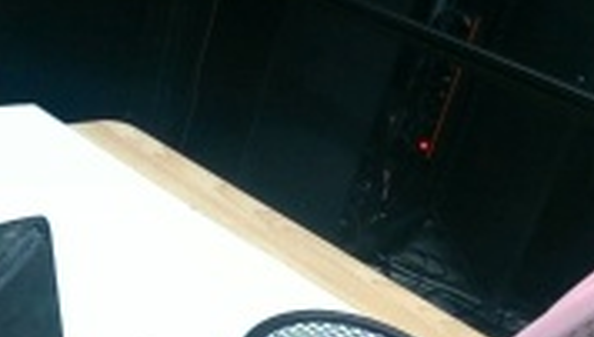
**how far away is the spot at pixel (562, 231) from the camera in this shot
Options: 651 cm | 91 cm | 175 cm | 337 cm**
175 cm

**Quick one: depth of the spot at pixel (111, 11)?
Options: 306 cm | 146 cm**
146 cm

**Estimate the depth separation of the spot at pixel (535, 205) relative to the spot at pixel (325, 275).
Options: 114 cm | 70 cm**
114 cm

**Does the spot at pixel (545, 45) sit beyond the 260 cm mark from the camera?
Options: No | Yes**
No

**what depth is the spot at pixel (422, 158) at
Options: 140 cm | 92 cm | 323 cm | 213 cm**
213 cm

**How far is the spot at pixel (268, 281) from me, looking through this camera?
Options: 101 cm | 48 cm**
48 cm

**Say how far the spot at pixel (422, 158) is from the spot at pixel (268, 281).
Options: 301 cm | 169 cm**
169 cm

